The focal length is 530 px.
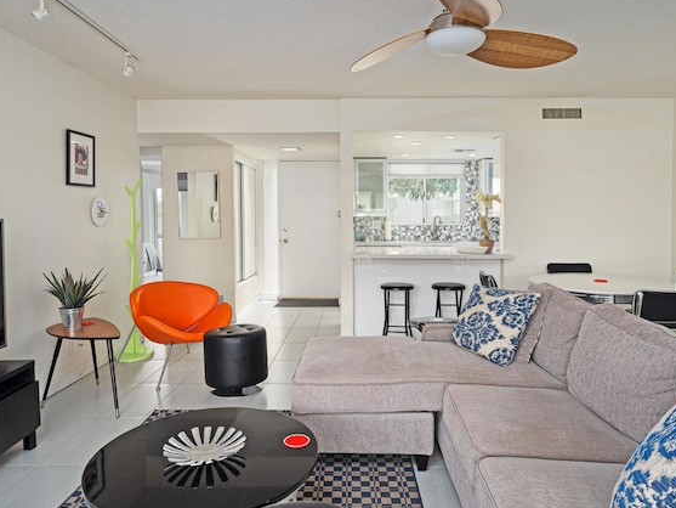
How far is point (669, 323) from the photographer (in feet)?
12.2

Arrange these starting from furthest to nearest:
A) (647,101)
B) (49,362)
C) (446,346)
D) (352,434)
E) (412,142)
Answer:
(412,142)
(647,101)
(49,362)
(446,346)
(352,434)

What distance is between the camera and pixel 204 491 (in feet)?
5.70

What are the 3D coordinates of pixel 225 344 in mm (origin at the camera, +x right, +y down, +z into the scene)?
(-811, 650, 3815)

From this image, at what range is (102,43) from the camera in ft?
12.0

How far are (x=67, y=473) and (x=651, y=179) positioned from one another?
218 inches

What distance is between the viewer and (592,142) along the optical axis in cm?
529

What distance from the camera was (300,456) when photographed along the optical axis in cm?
199

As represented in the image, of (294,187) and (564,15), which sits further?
(294,187)

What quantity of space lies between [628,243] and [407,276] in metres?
2.26

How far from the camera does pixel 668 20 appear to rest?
3.18m

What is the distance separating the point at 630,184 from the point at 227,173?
14.6 ft

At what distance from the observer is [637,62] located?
4047 millimetres

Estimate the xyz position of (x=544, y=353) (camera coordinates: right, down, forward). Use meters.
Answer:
(1.14, 0.55, 2.92)

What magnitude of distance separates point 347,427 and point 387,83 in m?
3.10

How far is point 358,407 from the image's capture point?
107 inches

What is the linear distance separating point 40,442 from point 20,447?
10 cm

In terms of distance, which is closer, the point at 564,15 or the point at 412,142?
the point at 564,15

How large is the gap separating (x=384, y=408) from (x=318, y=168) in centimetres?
596

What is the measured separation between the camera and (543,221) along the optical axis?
5342 millimetres

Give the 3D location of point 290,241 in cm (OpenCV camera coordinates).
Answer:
(-75, -20, 841)

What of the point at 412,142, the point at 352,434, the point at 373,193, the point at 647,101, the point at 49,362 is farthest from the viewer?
the point at 373,193

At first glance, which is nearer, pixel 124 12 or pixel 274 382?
pixel 124 12
